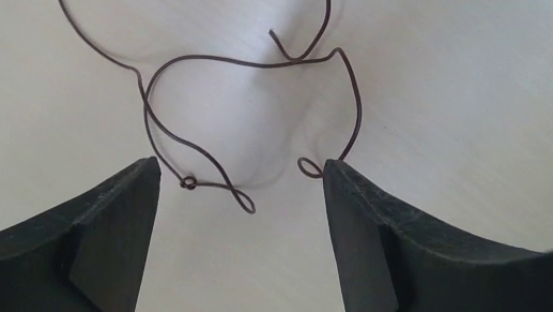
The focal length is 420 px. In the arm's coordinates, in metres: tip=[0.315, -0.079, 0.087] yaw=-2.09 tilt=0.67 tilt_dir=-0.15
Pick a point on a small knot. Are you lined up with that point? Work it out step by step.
Small knot: pixel (187, 181)
Spot straight below the gripper: (284, 115)
Error right in the image ≈ -0.058 m
Error up in the image ≈ -0.044 m
Image right, in the arm's axes = (cos(yaw), sin(yaw)) = (cos(-2.09), sin(-2.09)) = (-0.496, -0.868)
Image up, in the arm's axes = (-sin(yaw), cos(yaw)) = (0.868, -0.496)
Move = error right × image right + error up × image up = -0.058 × (-0.496, -0.868) + (-0.044) × (0.868, -0.496) = (-0.009, 0.072) m
Goal = tip + move = (0.315, -0.079) + (-0.009, 0.072) = (0.306, -0.007) m
Distance to move = √((-0.009)² + 0.072²) = 0.073 m
Lined up (within 0.02 m)? 0.073 ≥ 0.02, so no
